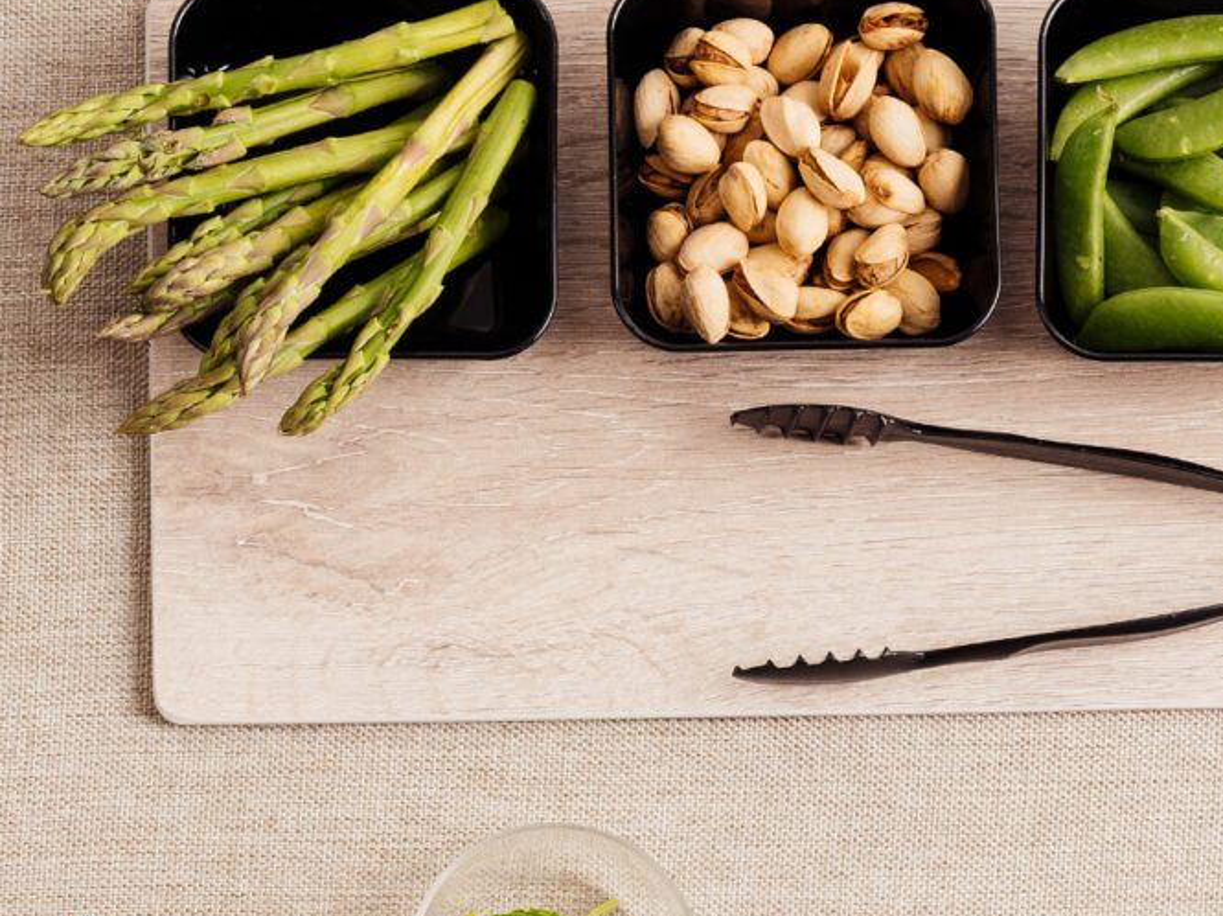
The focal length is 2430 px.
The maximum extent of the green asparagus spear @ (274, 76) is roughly 144 millimeters.
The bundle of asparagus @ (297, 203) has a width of 96 millimeters.
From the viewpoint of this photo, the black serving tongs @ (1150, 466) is 733 millimeters away.
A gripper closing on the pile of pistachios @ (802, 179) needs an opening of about 113 millimeters.
